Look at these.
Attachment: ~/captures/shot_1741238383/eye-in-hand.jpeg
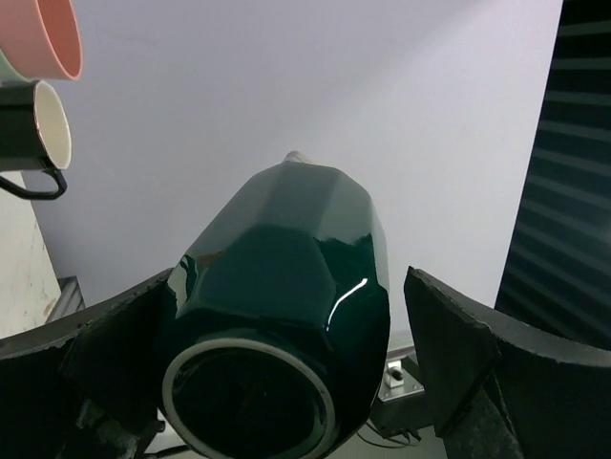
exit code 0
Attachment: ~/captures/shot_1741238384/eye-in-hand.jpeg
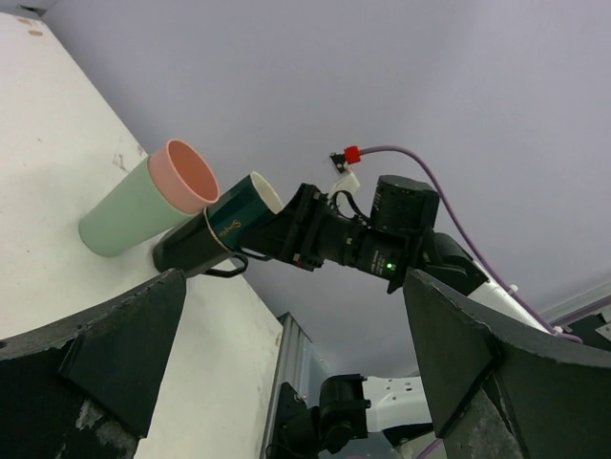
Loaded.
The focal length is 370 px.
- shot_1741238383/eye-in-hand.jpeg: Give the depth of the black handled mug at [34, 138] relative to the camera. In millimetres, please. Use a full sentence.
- From the lens, the black handled mug at [34, 138] is about 329 millimeters away.
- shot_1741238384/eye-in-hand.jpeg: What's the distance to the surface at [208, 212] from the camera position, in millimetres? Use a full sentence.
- The range from the camera to the surface at [208, 212] is 515 millimeters.
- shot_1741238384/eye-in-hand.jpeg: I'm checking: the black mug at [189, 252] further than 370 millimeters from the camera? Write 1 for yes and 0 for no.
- 1
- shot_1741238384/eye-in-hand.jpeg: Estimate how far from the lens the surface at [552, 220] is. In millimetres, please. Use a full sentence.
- The range from the camera to the surface at [552, 220] is 742 millimeters.
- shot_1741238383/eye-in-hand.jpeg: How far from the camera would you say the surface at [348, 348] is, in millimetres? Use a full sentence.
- The distance between the lens and the surface at [348, 348] is 101 millimeters.
